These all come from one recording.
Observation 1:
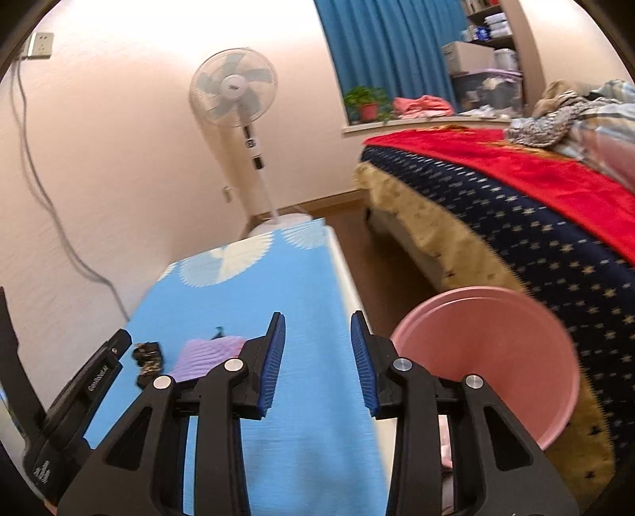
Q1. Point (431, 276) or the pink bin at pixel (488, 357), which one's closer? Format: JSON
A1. {"value": "pink bin at pixel (488, 357)"}

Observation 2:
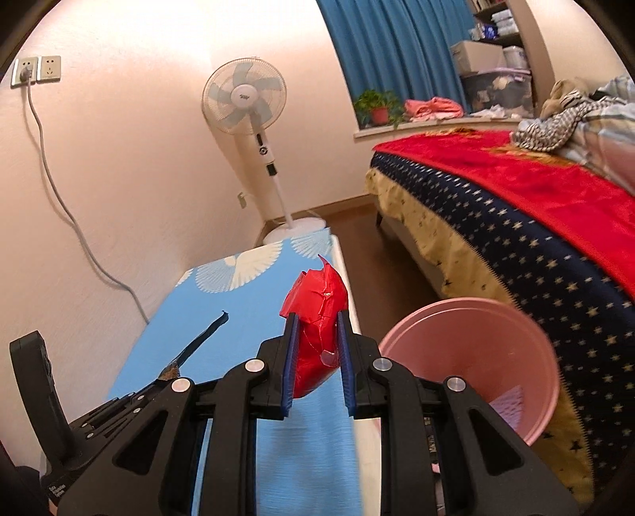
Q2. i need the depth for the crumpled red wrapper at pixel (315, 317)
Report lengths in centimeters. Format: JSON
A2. {"value_cm": 11.9}

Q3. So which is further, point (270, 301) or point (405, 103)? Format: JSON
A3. {"value": "point (405, 103)"}

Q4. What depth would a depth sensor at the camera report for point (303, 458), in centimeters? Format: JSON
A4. {"value_cm": 18.9}

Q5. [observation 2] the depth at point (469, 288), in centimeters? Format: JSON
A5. {"value_cm": 38.4}

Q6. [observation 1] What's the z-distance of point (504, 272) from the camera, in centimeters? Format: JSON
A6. {"value_cm": 28.9}

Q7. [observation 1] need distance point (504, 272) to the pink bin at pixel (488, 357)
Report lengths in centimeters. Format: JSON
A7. {"value_cm": 14.4}

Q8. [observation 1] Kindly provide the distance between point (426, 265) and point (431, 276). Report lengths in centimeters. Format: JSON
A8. {"value_cm": 3.8}

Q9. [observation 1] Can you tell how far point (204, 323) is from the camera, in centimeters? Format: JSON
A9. {"value_cm": 36.8}

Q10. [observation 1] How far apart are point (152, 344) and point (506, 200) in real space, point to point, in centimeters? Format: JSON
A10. {"value_cm": 56.0}

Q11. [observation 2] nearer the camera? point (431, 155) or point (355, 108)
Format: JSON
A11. {"value": "point (431, 155)"}

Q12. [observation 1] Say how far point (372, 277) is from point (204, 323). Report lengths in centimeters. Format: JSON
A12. {"value_cm": 70.6}

